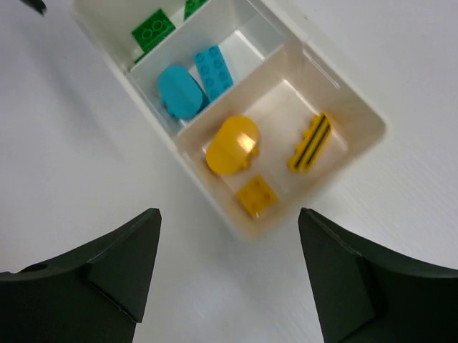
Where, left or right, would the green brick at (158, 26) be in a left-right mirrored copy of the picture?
right
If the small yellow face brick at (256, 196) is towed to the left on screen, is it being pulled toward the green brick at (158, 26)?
yes
